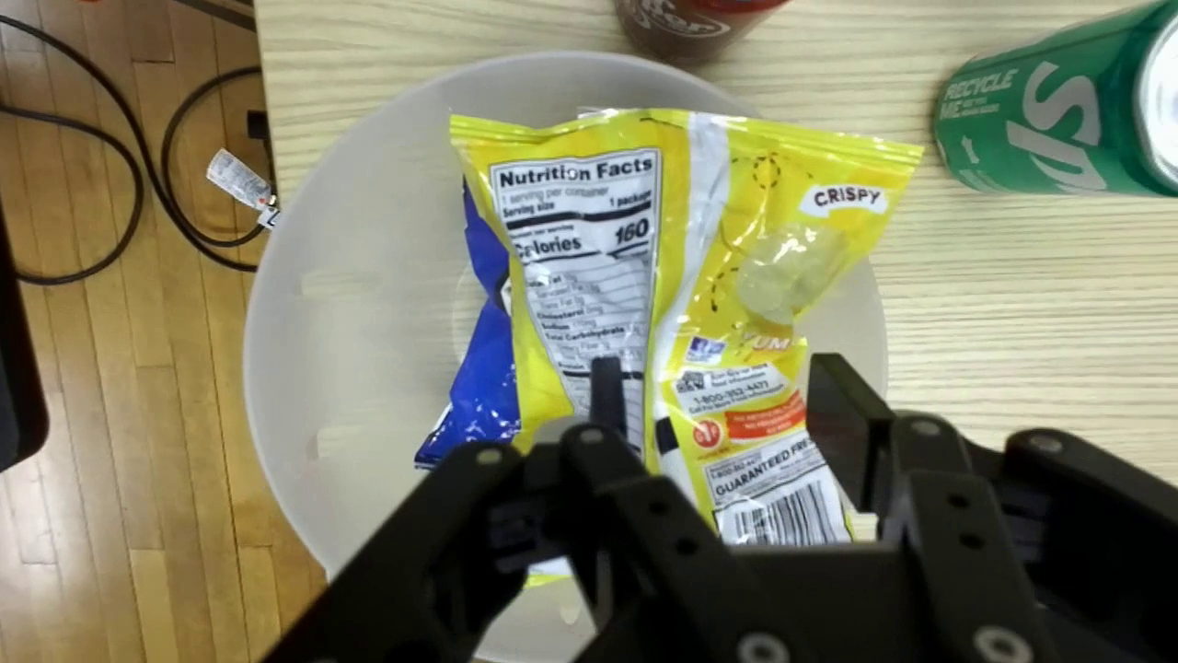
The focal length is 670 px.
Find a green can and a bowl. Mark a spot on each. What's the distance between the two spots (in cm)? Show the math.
Green can: pixel (1039, 120), depth ≈ 22.3 cm
Bowl: pixel (349, 349), depth ≈ 24.4 cm
Difference across the image ≈ 24.7 cm
Depth difference = 24.4 − 22.3 = 2.1 cm
Straight-line distance = √(difference across the image² + depth difference²) = √(24.7² + 2.1²) = 24.8 cm
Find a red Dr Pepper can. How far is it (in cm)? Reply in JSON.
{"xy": [696, 28], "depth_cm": 22.4}
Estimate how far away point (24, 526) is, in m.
1.147
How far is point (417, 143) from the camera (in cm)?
20.5
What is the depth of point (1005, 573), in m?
0.081
